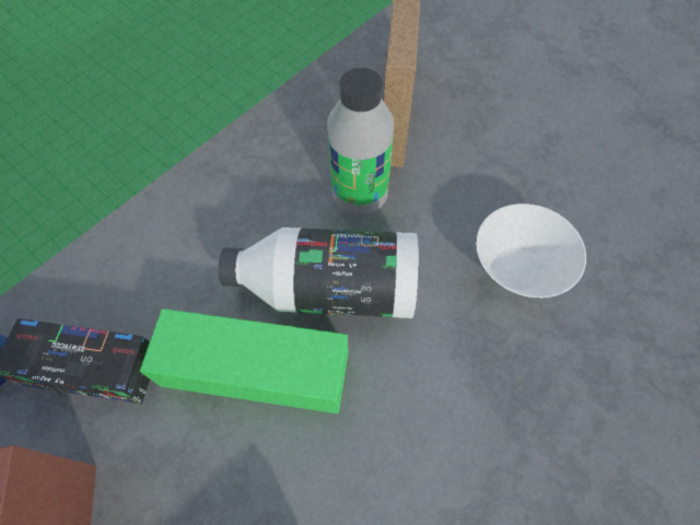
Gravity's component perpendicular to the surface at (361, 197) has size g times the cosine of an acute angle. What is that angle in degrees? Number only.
90
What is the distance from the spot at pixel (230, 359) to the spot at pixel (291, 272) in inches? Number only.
3
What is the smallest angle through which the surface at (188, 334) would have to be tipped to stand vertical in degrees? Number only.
90
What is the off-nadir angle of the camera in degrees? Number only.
28
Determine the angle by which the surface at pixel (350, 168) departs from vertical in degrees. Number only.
0
